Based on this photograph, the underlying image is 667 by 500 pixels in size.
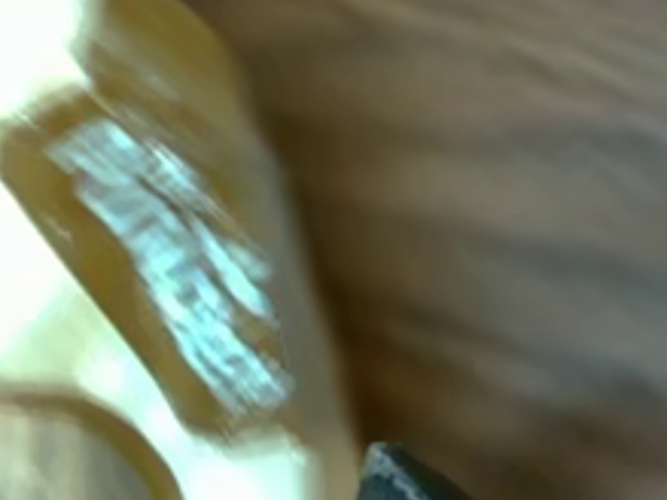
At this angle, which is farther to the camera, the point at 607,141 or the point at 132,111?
the point at 607,141

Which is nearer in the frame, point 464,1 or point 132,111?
point 132,111

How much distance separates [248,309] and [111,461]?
3.2 cm

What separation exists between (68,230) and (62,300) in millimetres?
11

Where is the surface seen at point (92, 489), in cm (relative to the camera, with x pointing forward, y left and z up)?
(15.4, 3.7, -3.7)

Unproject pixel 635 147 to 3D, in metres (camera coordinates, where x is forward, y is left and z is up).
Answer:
(0.166, -0.044, 0.016)

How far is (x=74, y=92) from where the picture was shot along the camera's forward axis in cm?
14.6

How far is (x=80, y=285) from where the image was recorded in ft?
0.492

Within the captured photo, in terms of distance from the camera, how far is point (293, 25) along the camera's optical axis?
19.4 centimetres

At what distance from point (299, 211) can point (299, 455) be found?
0.051 meters

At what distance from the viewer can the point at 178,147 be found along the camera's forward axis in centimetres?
14.8

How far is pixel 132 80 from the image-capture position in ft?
0.476

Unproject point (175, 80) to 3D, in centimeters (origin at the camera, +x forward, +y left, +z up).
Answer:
(14.7, 2.4, 2.5)

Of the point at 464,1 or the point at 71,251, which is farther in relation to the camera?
the point at 464,1

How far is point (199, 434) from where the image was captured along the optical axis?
6.02 inches

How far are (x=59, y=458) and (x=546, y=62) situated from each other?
10.1cm

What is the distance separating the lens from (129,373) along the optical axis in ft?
0.498

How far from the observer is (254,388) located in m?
0.151

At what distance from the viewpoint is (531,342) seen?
169mm
